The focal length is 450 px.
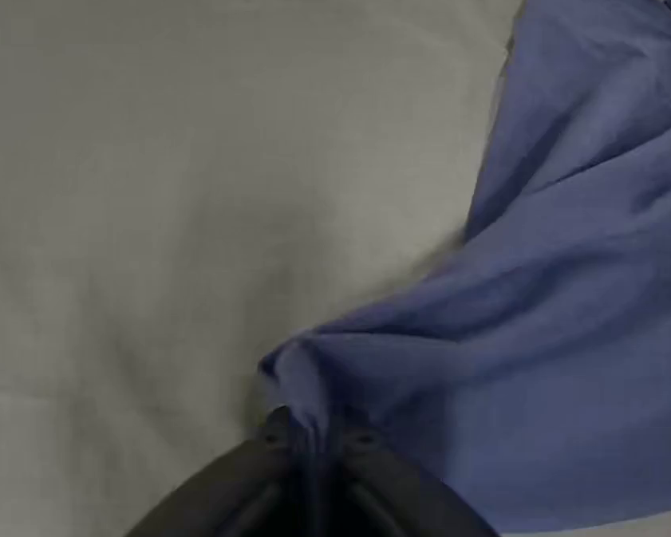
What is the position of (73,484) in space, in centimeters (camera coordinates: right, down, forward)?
(-7.6, 6.6, 11.1)

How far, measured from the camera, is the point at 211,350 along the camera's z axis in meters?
0.132

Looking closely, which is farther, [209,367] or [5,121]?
[5,121]

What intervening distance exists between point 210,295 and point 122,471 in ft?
0.200

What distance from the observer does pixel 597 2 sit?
0.233 metres

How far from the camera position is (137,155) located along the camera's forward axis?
0.500ft

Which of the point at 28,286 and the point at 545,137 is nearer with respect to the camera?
the point at 28,286

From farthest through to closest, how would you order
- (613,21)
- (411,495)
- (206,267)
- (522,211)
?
(613,21) > (522,211) > (206,267) > (411,495)

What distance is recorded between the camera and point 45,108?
0.156 metres

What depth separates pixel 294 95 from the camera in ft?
0.564

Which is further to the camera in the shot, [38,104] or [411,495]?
[38,104]

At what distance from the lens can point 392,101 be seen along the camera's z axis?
177mm

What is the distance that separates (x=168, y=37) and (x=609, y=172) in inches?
8.10

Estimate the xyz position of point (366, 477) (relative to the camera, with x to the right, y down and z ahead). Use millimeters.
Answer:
(6, 41, 83)

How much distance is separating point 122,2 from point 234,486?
22.3cm

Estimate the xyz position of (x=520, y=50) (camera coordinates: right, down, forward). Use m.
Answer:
(0.097, -0.110, 0.204)

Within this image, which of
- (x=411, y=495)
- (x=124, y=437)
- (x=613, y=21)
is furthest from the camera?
(x=613, y=21)

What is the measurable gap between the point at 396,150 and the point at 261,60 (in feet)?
0.233

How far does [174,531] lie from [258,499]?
0.017 meters

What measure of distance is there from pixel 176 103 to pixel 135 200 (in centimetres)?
4.6

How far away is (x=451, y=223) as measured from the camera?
0.524ft

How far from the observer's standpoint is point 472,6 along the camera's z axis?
21.6cm

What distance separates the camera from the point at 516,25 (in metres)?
0.215
